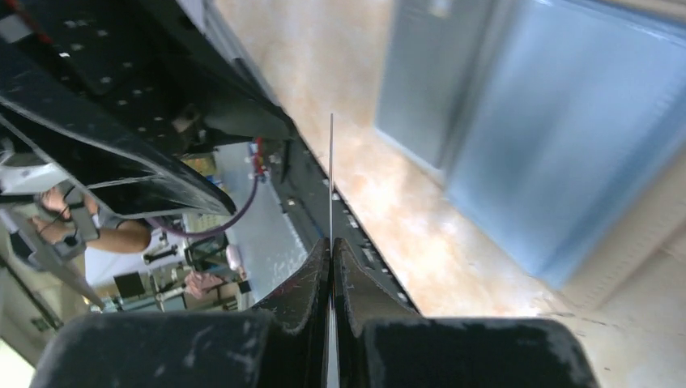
greater camera distance (the spot at column 159, row 172, the spot at column 162, row 291) ... The spot at column 162, row 291
closer to camera (the spot at column 570, row 251 vs the spot at column 134, row 24) ... The spot at column 570, row 251
depth reading for the spot at column 460, row 302 ... 20.2 centimeters
viewer distance to the spot at column 138, row 292 ... 344.7 centimeters
